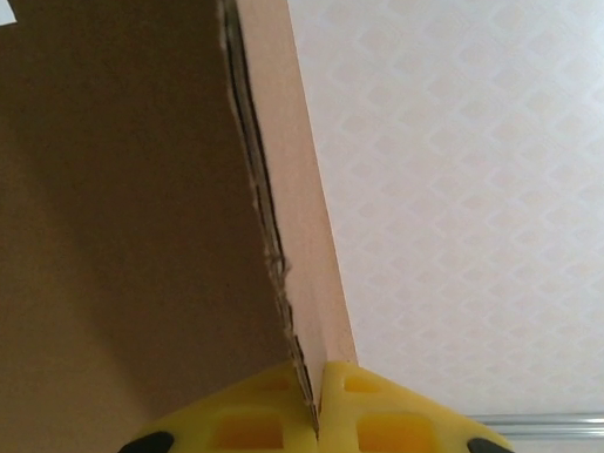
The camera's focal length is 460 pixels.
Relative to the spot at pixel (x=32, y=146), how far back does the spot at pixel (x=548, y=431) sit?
28.3 inches.

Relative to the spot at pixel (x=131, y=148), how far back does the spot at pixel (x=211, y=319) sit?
0.8 inches.

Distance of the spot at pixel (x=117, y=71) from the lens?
3.4 inches.

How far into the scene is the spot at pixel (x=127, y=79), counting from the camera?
3.4 inches.

